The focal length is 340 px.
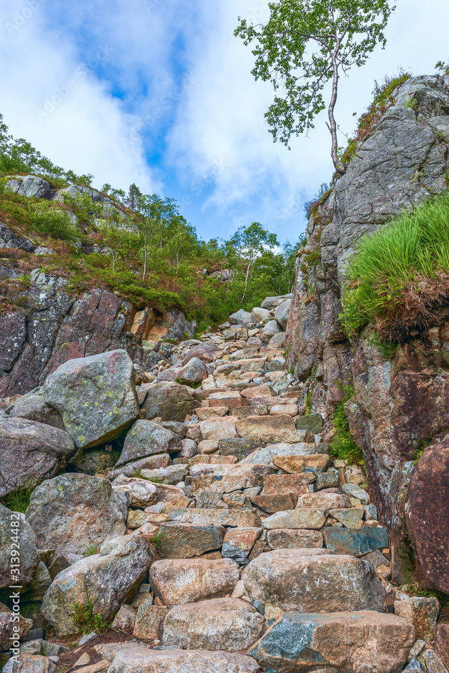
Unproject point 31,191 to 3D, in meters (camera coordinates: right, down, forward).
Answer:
(-20.55, -15.48, 36.62)

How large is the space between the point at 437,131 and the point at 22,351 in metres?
15.2

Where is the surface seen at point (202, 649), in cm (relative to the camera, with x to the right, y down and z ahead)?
(-22, 307, 337)

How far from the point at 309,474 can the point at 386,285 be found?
330 cm

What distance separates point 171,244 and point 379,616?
92.9 ft

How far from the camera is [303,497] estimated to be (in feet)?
17.5

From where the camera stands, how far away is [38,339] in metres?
14.3

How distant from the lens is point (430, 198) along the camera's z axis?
21.5ft

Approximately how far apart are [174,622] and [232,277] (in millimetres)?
28258

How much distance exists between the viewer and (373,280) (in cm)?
520

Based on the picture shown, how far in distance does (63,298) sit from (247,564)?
46.7 feet

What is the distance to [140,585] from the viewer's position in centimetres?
434

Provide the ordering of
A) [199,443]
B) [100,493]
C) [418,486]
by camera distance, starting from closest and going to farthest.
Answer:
[418,486] < [100,493] < [199,443]

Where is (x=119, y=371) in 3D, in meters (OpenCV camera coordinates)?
(-2.46, 0.83, 8.02)

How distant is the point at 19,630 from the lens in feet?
12.0

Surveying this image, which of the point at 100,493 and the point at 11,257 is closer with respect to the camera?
the point at 100,493

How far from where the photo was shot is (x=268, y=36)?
15.0 meters

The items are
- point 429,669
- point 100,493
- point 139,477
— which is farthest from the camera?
point 139,477

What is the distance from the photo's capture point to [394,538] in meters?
4.28

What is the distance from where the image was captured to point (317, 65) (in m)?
15.4

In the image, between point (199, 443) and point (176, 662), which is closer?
point (176, 662)

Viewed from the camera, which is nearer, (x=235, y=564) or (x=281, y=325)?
(x=235, y=564)

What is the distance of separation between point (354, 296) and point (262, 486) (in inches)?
141
